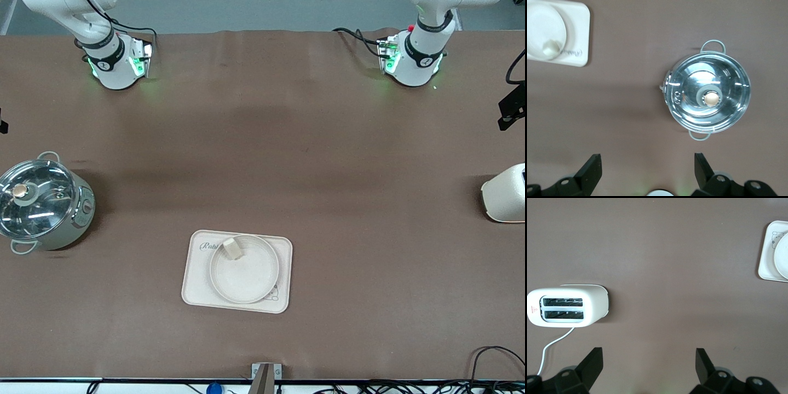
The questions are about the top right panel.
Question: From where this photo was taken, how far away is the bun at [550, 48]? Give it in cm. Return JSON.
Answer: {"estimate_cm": 55.7}

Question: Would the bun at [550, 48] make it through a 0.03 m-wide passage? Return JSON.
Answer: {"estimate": false}

